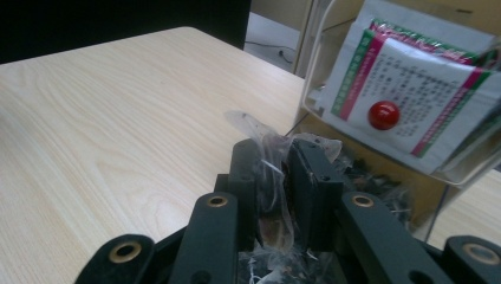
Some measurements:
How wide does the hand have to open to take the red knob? 1.7 centimeters
